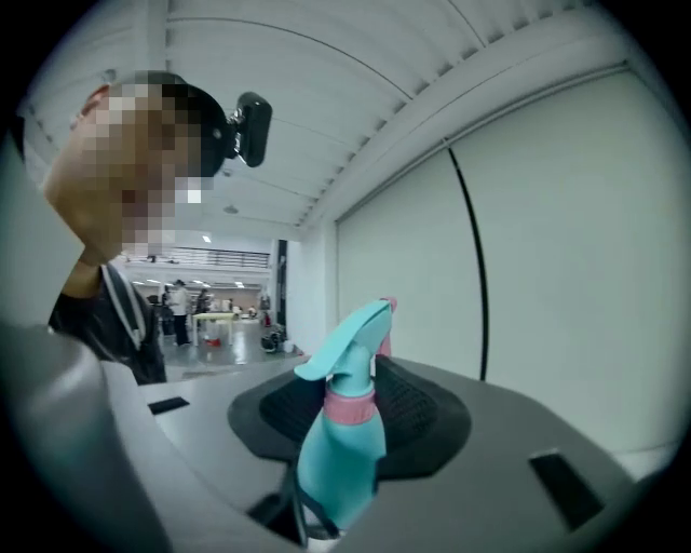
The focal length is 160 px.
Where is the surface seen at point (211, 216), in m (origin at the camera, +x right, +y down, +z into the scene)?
(-2.489, -1.075, 2.296)

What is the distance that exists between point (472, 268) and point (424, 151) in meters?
1.093

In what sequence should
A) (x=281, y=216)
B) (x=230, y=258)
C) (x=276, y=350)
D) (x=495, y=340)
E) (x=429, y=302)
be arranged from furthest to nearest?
(x=230, y=258), (x=276, y=350), (x=281, y=216), (x=429, y=302), (x=495, y=340)

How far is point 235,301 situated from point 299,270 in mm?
3955

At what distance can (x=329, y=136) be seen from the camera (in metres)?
1.312

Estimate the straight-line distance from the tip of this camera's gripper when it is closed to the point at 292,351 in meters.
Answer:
3.788

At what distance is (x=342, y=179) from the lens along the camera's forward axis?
178.1 centimetres

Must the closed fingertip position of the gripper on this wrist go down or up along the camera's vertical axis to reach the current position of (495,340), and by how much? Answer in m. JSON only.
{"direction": "down", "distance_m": 0.340}

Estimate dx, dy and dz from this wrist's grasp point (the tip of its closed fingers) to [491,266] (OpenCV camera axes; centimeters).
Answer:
(88.1, -11.6, 70.9)

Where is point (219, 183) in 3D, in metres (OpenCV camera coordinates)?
(-1.738, -1.248, 1.649)

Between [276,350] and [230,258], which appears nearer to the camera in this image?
[276,350]

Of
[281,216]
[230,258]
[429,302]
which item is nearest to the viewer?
[429,302]

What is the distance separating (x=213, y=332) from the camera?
3824 millimetres

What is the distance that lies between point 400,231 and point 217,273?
5938 mm

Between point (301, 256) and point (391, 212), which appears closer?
point (391, 212)

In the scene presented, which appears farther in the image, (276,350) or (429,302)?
(276,350)

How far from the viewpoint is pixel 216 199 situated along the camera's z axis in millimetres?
1939

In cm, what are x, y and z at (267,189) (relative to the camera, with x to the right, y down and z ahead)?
(-116.7, -122.8, 199.3)

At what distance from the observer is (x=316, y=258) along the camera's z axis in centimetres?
252.2

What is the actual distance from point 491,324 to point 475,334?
0.126 meters

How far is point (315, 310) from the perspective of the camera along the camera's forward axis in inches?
97.84

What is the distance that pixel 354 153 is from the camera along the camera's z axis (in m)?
1.554

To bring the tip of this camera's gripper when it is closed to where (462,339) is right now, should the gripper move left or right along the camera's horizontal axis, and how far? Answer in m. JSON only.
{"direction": "right", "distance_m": 0.774}

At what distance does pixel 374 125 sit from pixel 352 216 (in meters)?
1.108

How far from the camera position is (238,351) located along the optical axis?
3128 mm

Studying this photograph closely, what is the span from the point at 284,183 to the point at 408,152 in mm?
1578

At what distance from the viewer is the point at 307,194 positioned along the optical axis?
2.241 m
